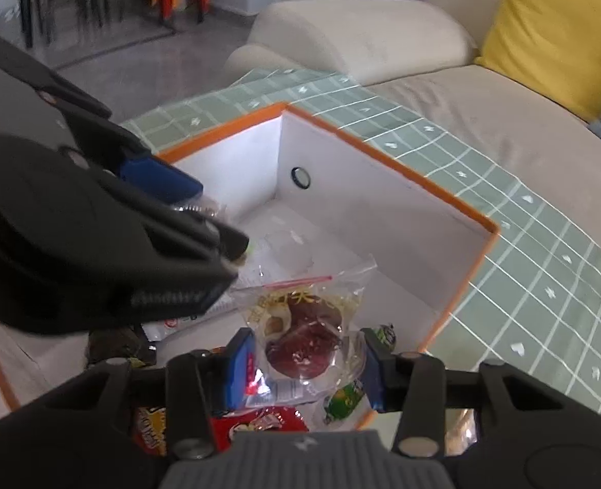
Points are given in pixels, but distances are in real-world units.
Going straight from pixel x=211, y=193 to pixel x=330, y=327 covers 224 mm.
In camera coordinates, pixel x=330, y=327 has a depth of 134 mm.
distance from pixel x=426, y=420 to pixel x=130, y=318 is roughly 69 mm
